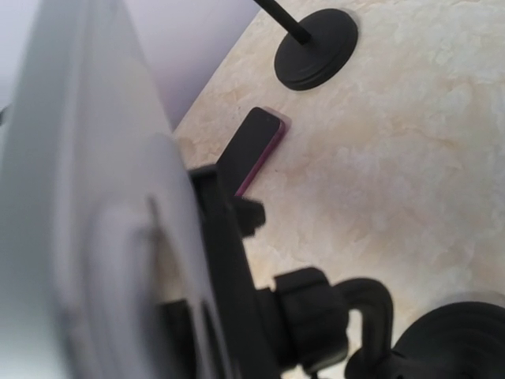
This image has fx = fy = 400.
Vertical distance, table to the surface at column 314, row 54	2 cm.
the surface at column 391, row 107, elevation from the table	0 cm.
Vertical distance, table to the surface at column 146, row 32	11 cm.
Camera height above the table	28 cm.
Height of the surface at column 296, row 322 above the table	21 cm.
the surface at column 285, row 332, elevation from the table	21 cm.
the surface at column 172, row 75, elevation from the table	4 cm.
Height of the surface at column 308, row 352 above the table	20 cm.
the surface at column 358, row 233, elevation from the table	0 cm.
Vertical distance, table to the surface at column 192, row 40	4 cm.
